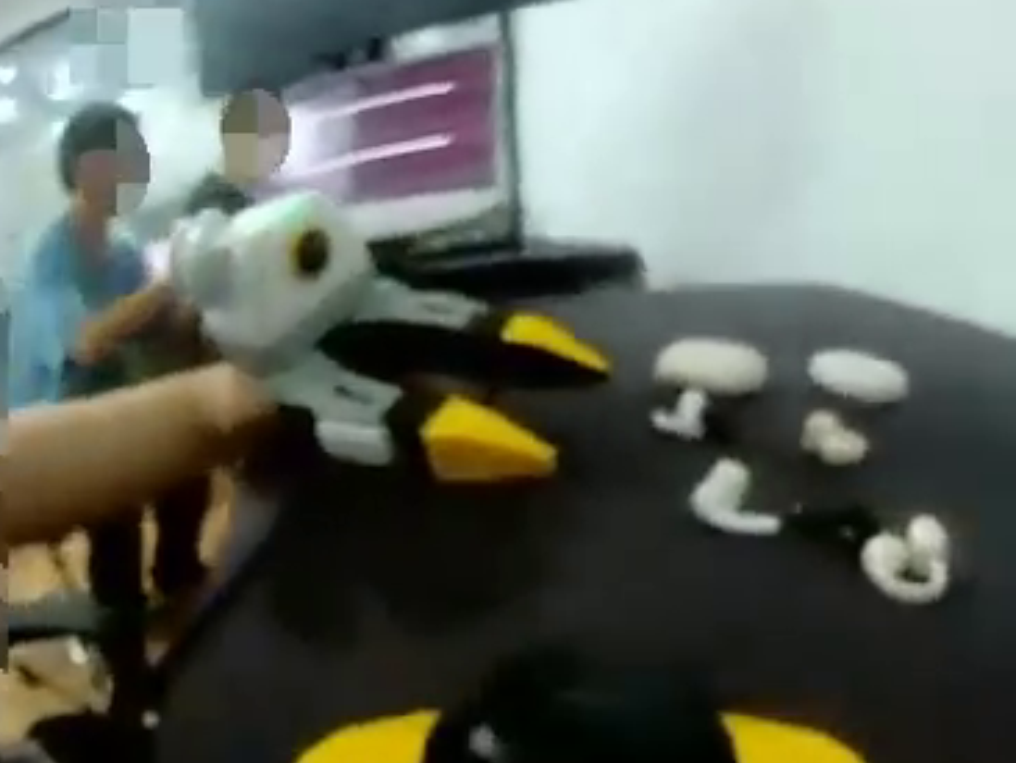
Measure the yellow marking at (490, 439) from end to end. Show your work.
True size ≈ 4.4 cm
Opposite edges: (423, 439), (539, 439)
Size in pixels = 539 − 423 = 116 px
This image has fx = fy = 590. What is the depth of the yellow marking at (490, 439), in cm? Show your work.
Depth = focal length × true size / size in pixels = 590 × 4.4 / 116 = 22.4 cm
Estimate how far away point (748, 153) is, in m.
0.90
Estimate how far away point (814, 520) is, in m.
0.19
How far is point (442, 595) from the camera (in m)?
0.17
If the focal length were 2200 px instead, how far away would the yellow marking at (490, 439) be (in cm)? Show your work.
Depth = focal length × true size / size in pixels = 2200 × 4.4 / 116 = 83.4 cm
